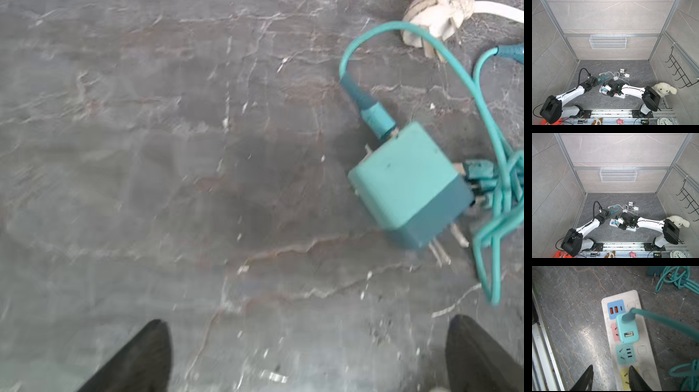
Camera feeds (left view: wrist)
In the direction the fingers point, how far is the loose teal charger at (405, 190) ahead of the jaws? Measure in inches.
Around 2.8 in forward.
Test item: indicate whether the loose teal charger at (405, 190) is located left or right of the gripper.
Pretty sure it's right.
